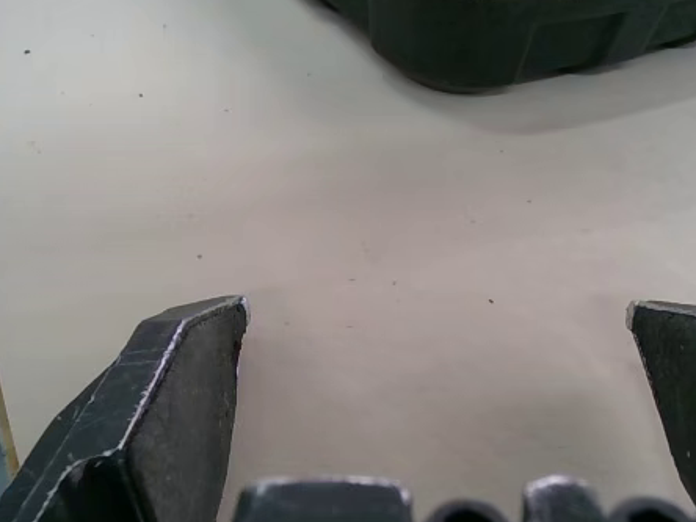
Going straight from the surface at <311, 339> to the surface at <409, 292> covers 2.1 centimeters.
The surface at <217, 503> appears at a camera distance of 8.3 centimeters.
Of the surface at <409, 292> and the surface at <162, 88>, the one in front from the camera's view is the surface at <409, 292>.
